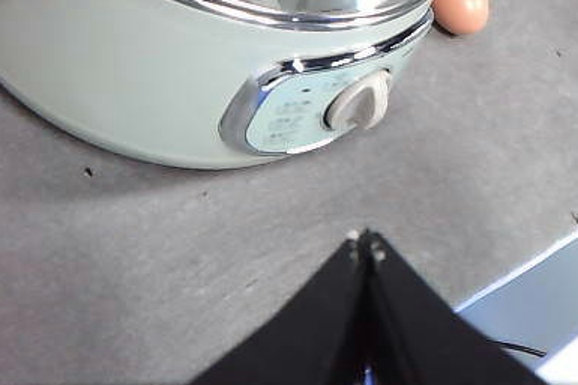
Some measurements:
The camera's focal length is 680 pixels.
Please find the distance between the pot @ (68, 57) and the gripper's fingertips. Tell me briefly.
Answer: Estimated at 8.2 in.
